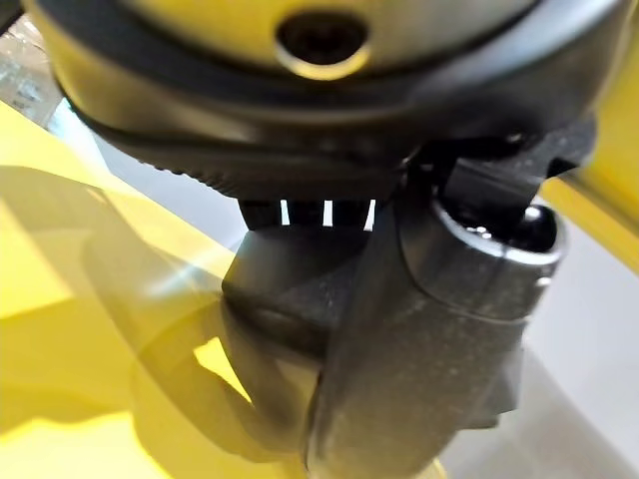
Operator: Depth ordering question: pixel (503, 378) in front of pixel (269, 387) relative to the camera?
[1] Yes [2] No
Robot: 1
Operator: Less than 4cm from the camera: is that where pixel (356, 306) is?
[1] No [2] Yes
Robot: 1
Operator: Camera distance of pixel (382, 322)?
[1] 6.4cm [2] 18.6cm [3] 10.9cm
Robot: 1
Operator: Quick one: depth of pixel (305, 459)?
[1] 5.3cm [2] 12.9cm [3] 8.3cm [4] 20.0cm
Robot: 3
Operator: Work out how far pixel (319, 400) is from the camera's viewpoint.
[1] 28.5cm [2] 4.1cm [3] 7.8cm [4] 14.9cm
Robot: 3
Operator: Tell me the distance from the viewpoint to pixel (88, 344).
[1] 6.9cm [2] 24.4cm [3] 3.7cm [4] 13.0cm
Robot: 1
